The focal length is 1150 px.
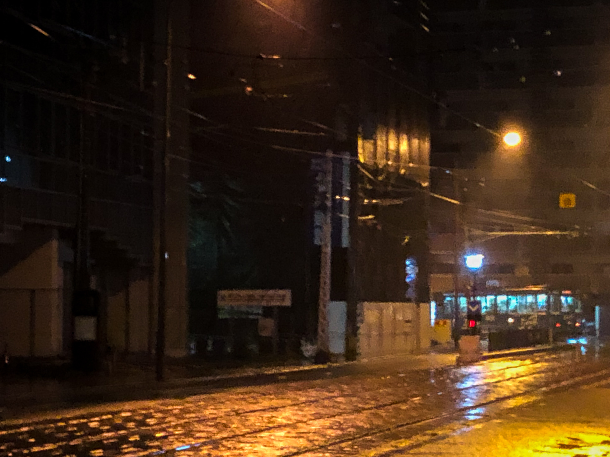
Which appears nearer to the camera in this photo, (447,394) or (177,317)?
(447,394)

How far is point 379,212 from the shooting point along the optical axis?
60705 millimetres

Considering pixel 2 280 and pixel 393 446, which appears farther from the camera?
pixel 2 280

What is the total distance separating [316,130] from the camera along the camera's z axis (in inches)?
2247

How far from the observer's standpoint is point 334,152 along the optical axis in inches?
2187

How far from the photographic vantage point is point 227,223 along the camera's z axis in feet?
189

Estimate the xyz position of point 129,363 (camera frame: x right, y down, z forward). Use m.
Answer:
(-5.86, 4.52, 38.29)

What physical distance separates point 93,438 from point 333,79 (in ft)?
137

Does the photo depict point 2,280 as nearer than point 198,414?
No

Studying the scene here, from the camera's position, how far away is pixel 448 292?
78.4 m

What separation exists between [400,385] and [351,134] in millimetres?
27847

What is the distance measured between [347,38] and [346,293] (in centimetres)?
1390

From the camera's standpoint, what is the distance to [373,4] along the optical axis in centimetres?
6261

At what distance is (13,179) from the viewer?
35.5 metres

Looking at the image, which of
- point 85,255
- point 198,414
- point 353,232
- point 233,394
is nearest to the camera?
point 198,414

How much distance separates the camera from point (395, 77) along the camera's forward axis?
204 feet

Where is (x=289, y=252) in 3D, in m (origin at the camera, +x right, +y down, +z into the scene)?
(-0.80, 1.19, 57.58)

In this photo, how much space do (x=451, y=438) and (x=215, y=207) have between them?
133 feet

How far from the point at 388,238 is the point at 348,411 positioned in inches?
1610

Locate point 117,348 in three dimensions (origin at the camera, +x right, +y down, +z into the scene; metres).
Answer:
(-7.13, 4.58, 43.58)

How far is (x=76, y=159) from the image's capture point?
126ft

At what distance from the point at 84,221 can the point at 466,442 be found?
17855 millimetres

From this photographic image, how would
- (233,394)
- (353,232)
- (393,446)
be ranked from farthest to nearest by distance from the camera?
(353,232) > (233,394) > (393,446)
